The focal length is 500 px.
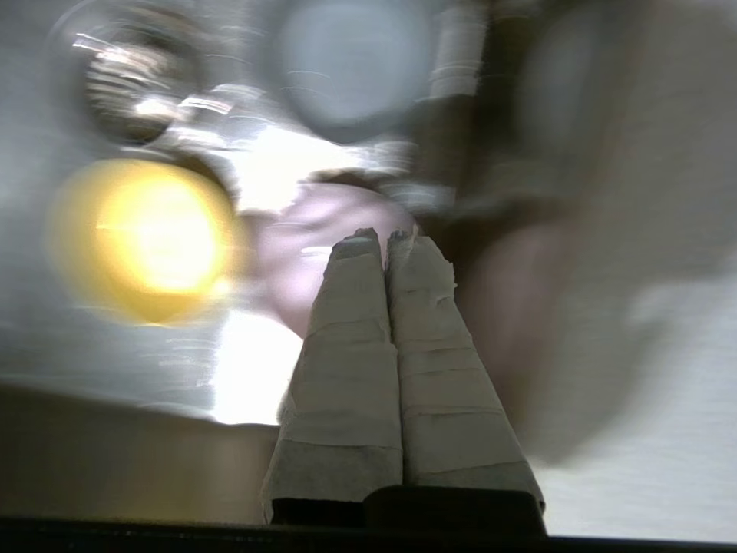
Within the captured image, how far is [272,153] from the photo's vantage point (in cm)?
36.7

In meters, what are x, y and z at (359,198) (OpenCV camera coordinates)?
(-0.008, -0.057, 0.365)

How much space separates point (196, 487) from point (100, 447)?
87mm

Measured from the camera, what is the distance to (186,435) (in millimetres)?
406

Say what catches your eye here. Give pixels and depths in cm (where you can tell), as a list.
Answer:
- pink bowl [325, 242]
- yellow-green bowl [142, 238]: 36.5 cm

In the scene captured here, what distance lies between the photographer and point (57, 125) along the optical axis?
0.354 metres

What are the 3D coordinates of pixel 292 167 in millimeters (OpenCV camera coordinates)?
(-58, -82, 368)

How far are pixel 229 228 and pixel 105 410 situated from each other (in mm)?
197

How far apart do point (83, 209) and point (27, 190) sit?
2.87 inches

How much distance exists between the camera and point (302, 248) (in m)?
0.364

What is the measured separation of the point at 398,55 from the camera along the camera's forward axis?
0.348 metres

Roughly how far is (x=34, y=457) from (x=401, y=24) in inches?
16.66

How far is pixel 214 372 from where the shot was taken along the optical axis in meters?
0.411

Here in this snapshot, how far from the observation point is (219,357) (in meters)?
0.408

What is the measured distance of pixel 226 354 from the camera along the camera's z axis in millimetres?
406
